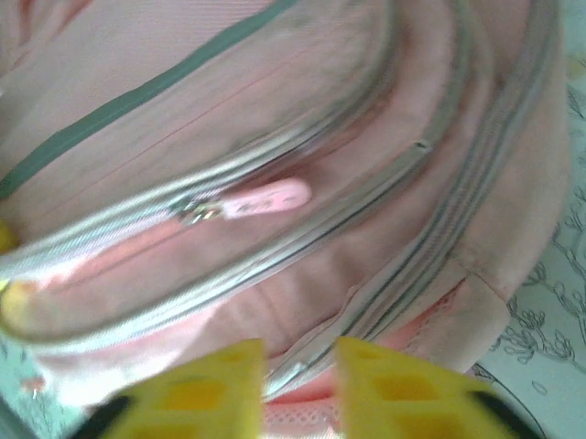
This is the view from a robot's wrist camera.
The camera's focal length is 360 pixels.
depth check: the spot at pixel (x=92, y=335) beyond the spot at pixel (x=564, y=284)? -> No
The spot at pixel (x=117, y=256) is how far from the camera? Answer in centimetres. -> Approx. 14.9 cm
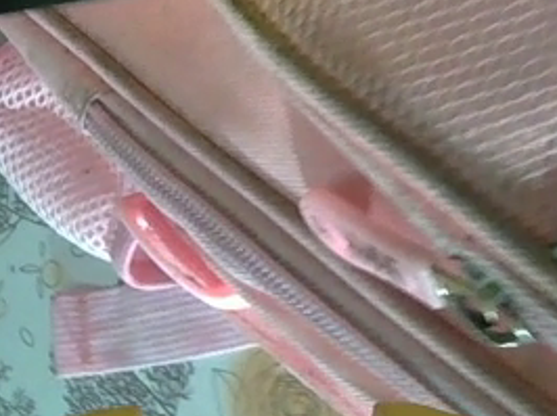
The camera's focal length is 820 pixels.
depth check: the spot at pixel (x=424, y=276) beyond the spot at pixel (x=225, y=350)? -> No
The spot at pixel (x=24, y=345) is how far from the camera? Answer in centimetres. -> Approx. 27.3 cm
